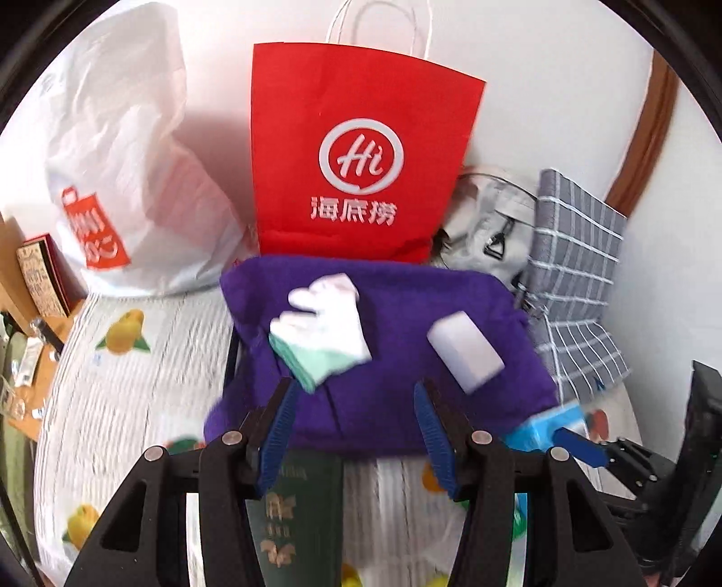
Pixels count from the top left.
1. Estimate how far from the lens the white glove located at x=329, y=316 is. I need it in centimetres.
26.2cm, roughly.
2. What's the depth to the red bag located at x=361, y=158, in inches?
Maybe 9.8in.
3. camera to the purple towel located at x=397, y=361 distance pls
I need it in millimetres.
Somewhere near 284mm.
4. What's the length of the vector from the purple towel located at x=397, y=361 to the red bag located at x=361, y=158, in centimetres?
It's about 21.2cm.
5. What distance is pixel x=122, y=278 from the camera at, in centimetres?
It's about 22.6cm away.
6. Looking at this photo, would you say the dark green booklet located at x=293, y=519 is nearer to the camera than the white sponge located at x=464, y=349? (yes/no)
Yes.
